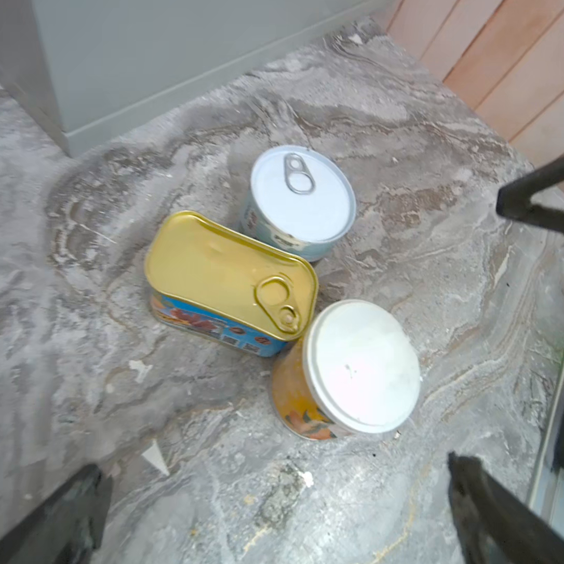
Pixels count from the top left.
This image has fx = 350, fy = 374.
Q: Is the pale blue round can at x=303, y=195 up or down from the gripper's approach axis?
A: Up
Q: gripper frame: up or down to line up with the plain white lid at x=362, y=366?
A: Down
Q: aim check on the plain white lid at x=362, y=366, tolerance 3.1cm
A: No
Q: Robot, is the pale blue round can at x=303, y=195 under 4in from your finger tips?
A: No
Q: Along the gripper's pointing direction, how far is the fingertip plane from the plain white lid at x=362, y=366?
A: About 0.080m
